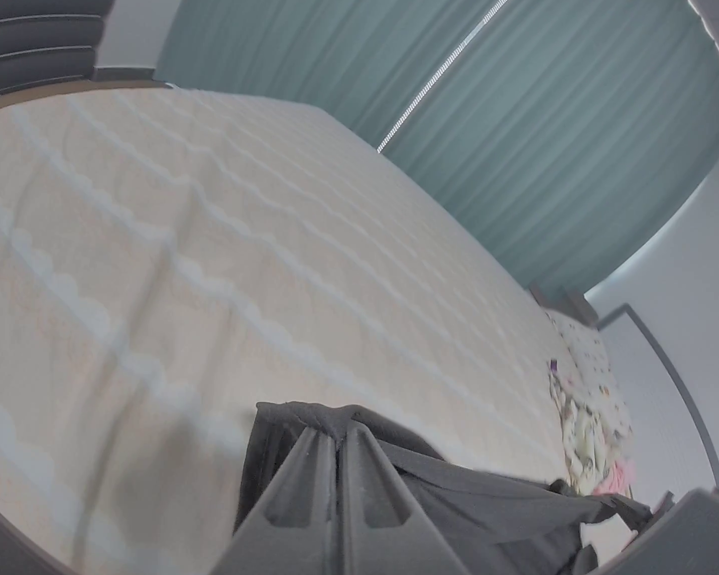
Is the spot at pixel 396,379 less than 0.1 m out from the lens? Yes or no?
No
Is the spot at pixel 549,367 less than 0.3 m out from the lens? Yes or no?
No
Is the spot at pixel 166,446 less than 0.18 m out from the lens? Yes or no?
Yes
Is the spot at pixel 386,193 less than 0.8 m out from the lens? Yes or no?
Yes
